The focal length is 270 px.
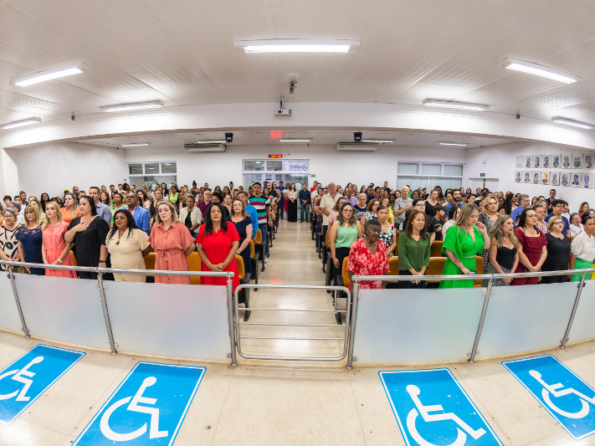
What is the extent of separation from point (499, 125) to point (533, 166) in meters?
5.51

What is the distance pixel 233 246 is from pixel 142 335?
1349 mm

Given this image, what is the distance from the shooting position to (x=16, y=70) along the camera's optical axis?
12.7 feet

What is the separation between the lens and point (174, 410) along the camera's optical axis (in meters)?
2.26

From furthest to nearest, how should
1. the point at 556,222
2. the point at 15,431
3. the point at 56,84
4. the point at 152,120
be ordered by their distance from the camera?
1. the point at 152,120
2. the point at 56,84
3. the point at 556,222
4. the point at 15,431

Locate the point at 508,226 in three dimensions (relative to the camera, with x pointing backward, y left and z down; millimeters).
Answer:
(-3461, -2586, 39)

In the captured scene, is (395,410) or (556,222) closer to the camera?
(395,410)

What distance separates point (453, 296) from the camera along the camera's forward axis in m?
2.74

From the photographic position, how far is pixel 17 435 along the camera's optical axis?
6.56ft

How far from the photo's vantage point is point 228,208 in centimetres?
473

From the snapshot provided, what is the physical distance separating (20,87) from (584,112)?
11.7 m

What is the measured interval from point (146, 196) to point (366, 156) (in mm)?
10050

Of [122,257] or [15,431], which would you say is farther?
[122,257]

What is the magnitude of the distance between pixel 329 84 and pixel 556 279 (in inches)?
179

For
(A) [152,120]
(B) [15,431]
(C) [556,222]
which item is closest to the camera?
(B) [15,431]

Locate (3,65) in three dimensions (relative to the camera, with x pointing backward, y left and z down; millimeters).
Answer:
(-3679, 4241, -2267)

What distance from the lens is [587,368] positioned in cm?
298

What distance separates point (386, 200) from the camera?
407cm

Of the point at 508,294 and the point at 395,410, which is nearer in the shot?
the point at 395,410

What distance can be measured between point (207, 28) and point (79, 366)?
392 cm

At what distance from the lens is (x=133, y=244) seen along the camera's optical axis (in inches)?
122

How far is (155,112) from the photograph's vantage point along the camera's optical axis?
639 cm

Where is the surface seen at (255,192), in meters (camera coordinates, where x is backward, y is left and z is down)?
(-7.09, 1.14, -0.82)
